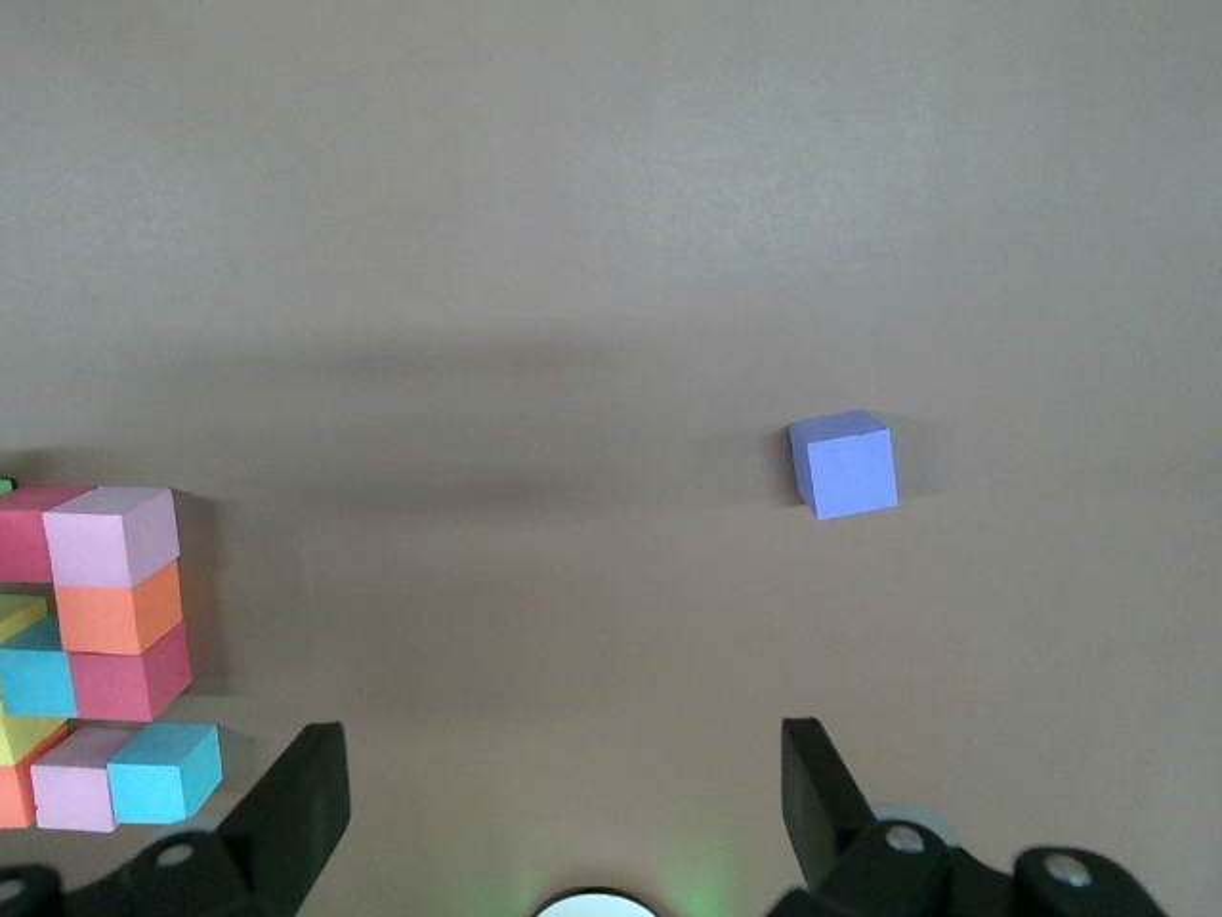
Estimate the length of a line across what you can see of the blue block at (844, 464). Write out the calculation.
Physical size: about 7.7 cm
Endpoints: (835, 414), (853, 512)
Size in the image = sqrt((853 - 835)^2 + (512 - 414)^2) = 100 px
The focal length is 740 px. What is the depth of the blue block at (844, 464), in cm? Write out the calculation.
Depth = focal length * physical size / size in the image = 740 * 7.7 / 100 = 57.0 cm
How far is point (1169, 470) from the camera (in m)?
0.581
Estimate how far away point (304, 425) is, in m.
0.586
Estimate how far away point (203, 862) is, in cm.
10.3
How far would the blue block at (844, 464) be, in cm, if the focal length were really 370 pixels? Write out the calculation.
Depth = focal length * physical size / size in the image = 370 * 7.7 / 100 = 28.5 cm
